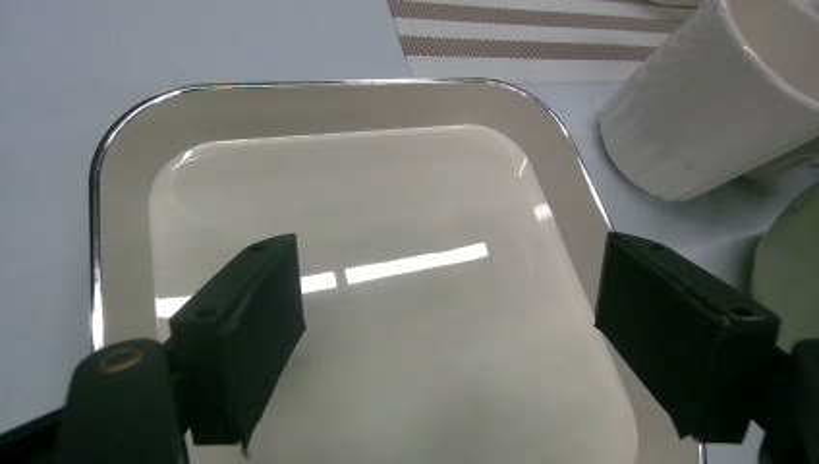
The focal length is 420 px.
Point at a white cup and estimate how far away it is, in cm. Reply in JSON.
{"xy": [711, 111], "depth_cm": 14.7}
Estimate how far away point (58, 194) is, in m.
0.122
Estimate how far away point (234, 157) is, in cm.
13.6
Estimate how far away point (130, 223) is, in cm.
11.1
